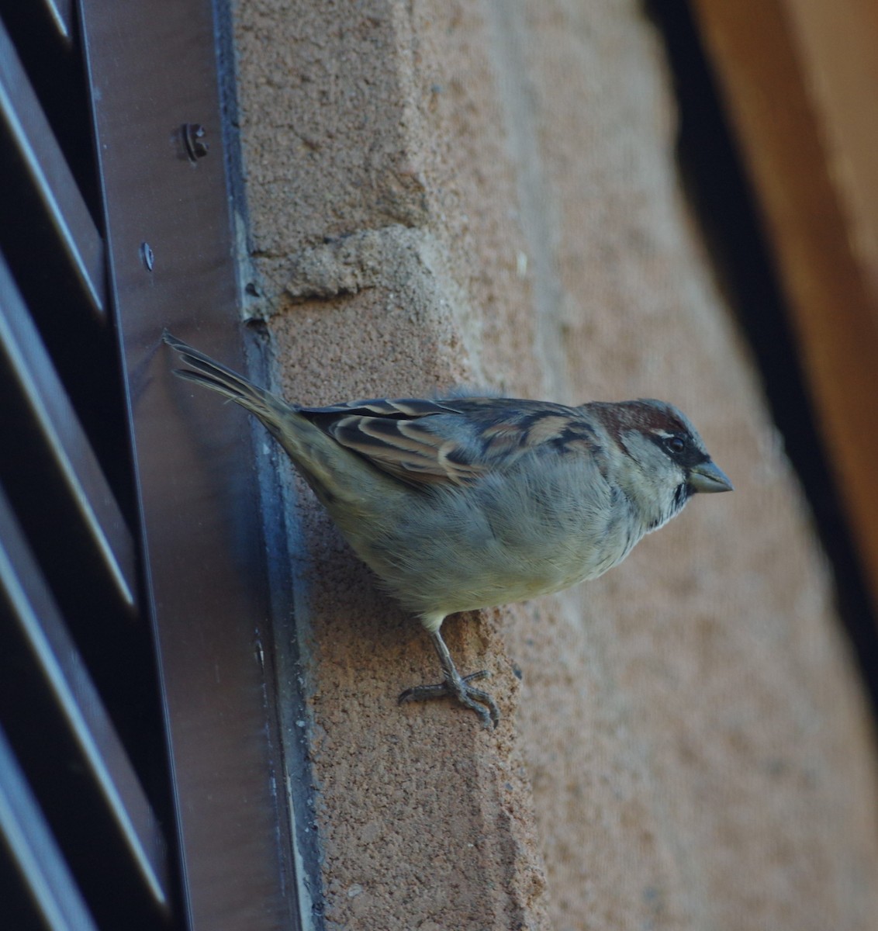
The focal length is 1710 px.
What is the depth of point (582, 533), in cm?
43.4
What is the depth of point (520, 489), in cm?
42.8
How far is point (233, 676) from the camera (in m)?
0.390
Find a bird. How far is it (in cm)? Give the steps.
Location: (479, 493)
Edges: (177, 372), (731, 488)
Span in the image = sqrt((731 - 177)**2 + (488 - 372)**2) = 566 px
Real span ~ 14.0 cm
Depth = focal length * real span / span in the image = 1710 * 14.0 / 566 = 42.3 cm
